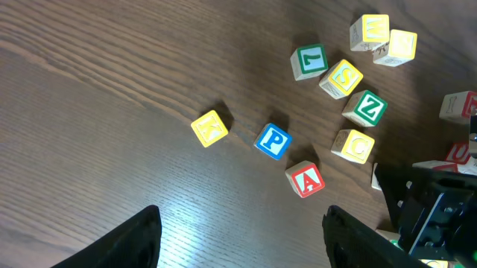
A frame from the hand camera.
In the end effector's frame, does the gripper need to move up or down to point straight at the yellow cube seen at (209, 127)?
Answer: Down.
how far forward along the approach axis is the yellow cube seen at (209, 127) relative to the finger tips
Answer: 16.5 centimeters.
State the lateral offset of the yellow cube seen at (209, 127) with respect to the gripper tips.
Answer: Left: 3.2 centimeters.
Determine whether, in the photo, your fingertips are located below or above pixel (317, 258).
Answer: Above.
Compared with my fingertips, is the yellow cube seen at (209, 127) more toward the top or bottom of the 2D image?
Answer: Top.
